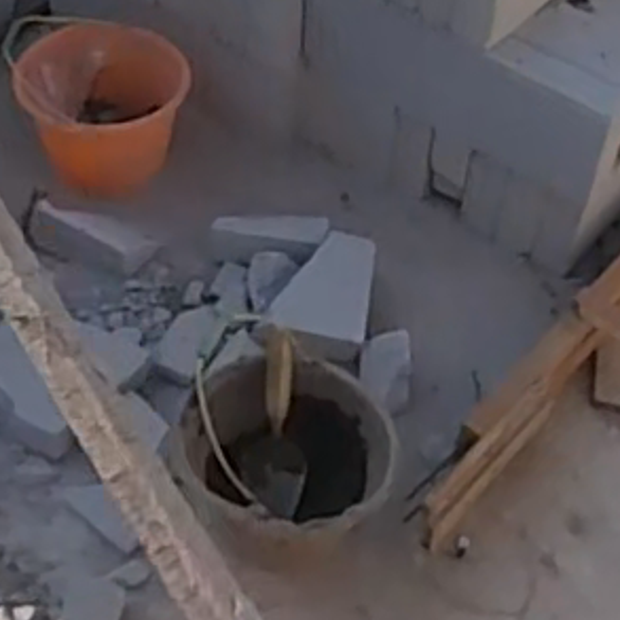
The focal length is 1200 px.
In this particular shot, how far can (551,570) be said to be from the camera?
5.596ft

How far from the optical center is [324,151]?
2114mm

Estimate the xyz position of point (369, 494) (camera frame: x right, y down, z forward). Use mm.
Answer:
(79, 239, 1618)

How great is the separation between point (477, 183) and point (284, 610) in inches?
31.20

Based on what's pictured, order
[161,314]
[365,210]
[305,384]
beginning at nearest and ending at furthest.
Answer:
[305,384] < [161,314] < [365,210]

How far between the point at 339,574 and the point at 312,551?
0.147 feet

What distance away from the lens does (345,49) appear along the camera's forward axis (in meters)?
1.985

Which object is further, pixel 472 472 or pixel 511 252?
pixel 511 252

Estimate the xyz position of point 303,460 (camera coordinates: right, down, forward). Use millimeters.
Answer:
(-7, 200, 1665)

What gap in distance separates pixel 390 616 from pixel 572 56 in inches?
33.24

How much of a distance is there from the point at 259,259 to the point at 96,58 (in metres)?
0.445

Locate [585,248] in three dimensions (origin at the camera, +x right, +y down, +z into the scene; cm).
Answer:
(46.6, -10.4, 201.3)

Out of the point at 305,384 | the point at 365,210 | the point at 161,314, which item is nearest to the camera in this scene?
the point at 305,384

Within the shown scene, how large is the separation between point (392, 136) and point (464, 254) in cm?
24.7

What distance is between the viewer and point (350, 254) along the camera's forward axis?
192.4cm

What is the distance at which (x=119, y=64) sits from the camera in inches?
78.96

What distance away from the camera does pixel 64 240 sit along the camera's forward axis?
1966 millimetres

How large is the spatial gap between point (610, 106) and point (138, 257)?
792mm

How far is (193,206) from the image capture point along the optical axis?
2072 mm

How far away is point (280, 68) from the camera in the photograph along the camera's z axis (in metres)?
2.052

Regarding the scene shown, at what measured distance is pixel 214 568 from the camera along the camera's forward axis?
0.570 metres

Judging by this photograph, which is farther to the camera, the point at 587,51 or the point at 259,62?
the point at 259,62

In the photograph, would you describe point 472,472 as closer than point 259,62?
Yes
